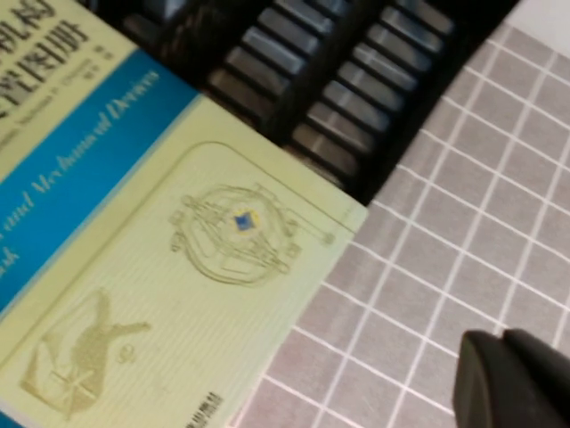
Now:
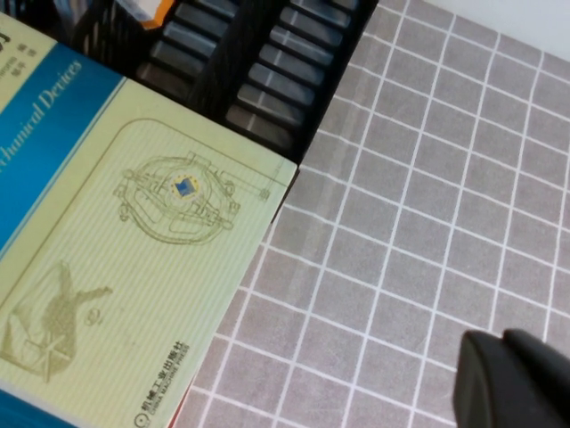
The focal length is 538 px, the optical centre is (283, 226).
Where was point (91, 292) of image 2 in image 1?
[131, 325]
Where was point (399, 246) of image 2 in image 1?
[454, 295]
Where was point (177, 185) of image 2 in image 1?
[237, 219]
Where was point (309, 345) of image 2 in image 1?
[343, 389]
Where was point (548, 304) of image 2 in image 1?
out of view
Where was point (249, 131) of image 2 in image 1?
[314, 153]
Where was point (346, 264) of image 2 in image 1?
[395, 308]
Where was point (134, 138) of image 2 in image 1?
[198, 162]
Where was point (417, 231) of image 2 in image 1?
[476, 283]
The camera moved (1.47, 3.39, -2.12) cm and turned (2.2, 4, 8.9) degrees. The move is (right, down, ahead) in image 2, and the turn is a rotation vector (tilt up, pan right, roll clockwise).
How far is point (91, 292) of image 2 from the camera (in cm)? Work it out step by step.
In image 1: (131, 325)
Lens distortion: small
Corrected for the turn = (131, 325) rotated by (-2.2, -4, -8.9) degrees = (108, 375)
Shift in y = 375 − 292 = 83 px
Pixels from centre = 375 − 226 = 149 px
Depth = (focal length × move down − pixels from centre × move ahead) / shift = (538 × 3.39 − 149 × (-2.12)) / 83 = (1823.82 − (-315.88)) / 83 = 2139.7 / 83 = 25.8 cm
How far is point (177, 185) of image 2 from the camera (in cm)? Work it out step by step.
In image 1: (237, 219)
Lens distortion: small
Corrected for the turn = (237, 219) rotated by (-2.2, -4, -8.9) degrees = (200, 250)
Shift in y = 250 − 185 = 65 px
Pixels from centre = 250 − 226 = 24 px
Depth = (focal length × move down − pixels from centre × move ahead) / shift = (538 × 3.39 − 24 × (-2.12)) / 65 = (1823.82 − (-50.88)) / 65 = 1874.7 / 65 = 28.8 cm
